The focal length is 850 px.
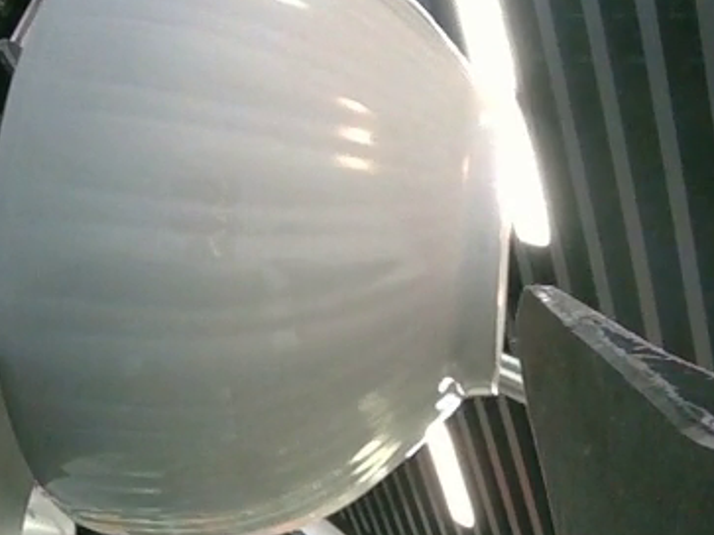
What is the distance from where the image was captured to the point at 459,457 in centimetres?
406.3

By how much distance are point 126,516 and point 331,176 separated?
0.059 m

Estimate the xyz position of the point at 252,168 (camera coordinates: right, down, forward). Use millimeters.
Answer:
(-14, -13, 111)

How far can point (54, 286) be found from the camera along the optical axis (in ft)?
0.358

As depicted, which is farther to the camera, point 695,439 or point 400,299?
point 400,299

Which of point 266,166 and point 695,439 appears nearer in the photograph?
point 695,439

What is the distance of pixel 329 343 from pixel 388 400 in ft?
0.049

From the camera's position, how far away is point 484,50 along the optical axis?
2.553 meters

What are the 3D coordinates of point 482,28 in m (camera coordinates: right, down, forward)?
(0.373, -0.716, 2.508)

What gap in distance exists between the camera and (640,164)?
2.327m

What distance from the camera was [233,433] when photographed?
118 millimetres

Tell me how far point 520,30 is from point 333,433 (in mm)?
2445

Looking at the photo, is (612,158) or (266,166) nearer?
(266,166)

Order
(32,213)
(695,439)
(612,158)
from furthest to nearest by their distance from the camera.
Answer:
(612,158) → (32,213) → (695,439)

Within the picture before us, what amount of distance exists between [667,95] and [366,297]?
7.197 feet

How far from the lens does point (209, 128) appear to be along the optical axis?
109 millimetres

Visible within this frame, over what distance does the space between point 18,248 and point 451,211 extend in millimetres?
61

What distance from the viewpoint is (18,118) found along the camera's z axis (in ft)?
0.358

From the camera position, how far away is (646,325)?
262.8 cm

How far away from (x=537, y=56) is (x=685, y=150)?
49.5 centimetres

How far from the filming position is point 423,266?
0.403 feet

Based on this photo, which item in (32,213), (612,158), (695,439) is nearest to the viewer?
(695,439)

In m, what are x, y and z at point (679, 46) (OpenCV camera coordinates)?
(0.772, -0.534, 2.044)
